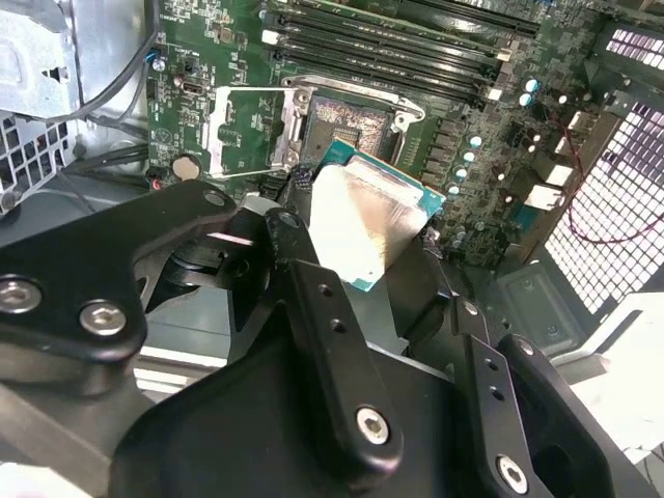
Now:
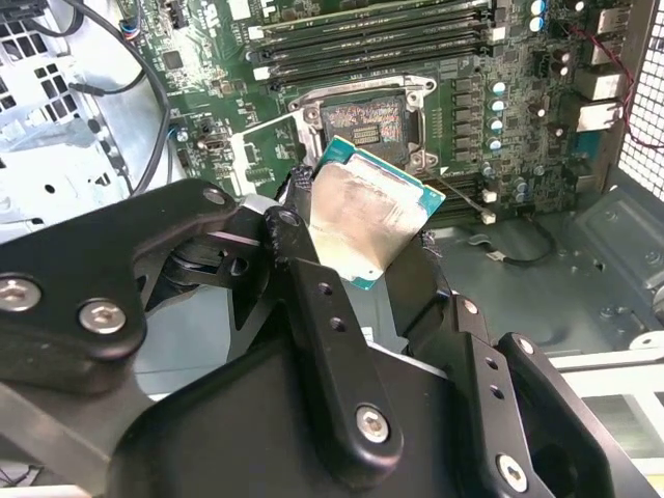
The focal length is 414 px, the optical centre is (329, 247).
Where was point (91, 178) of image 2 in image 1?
[47, 70]
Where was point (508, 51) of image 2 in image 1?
[494, 112]
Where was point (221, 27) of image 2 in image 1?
out of view
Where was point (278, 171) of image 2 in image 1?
[247, 140]
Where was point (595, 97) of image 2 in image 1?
[548, 180]
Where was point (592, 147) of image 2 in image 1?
[528, 222]
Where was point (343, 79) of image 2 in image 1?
[344, 76]
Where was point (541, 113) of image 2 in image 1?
[500, 177]
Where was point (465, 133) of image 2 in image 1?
[432, 169]
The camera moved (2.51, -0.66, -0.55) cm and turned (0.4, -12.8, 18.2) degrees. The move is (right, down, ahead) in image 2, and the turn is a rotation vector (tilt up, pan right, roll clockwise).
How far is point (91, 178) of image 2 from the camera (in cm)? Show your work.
Same point in image 1: (47, 70)
Lens distortion: small
Without the rotation = (47, 70) rotated by (-0.4, 12.8, -18.2) degrees = (132, 166)
Parallax in x = 132 - 91 = 41 px
Pixels from centre = 132 - 329 = -197 px
Depth = (focal length * move right - pixels from centre * move ahead) / parallax = (414 * 2.51 - (-197) * (-0.55)) / 41 = (1039.14 - 108.35) / 41 = 930.79 / 41 = 22.7 cm
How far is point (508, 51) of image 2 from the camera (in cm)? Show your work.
Same point in image 1: (494, 112)
Lens distortion: small
Without the rotation = (494, 112) rotated by (-0.4, 12.8, -18.2) degrees = (552, 35)
Parallax in x = 552 - 508 = 44 px
Pixels from centre = 552 - 329 = 223 px
Depth = (focal length * move right - pixels from centre * move ahead) / parallax = (414 * 2.51 - 223 * (-0.55)) / 44 = (1039.14 - (-122.65)) / 44 = 1161.79 / 44 = 26.4 cm
